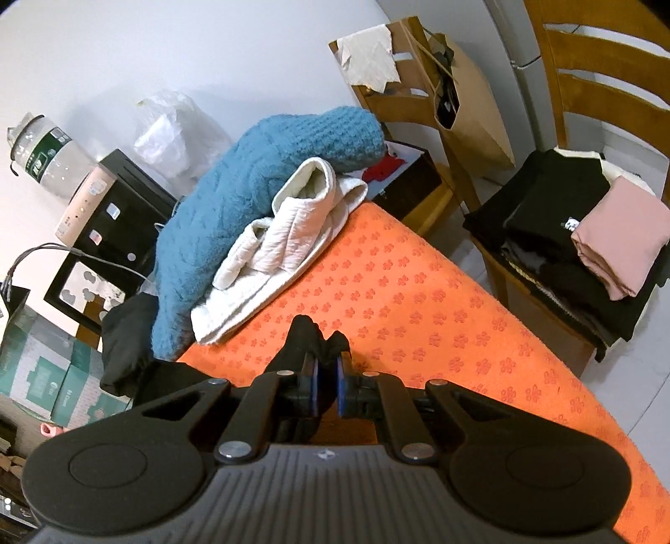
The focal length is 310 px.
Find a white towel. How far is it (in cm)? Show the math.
Pixel: (273, 252)
Opposite edges: (244, 230), (298, 277)
Size in pixels = sqrt((298 - 244)^2 + (277 - 230)^2) = 72 px
Physical size: about 8.5 cm
Depth = focal length * physical size / size in pixels = 310 * 8.5 / 72 = 36.6 cm
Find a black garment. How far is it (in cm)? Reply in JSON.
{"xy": [126, 324], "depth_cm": 52.3}
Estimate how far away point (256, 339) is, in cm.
37.4
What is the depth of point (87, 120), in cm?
69.5
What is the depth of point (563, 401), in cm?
15.2
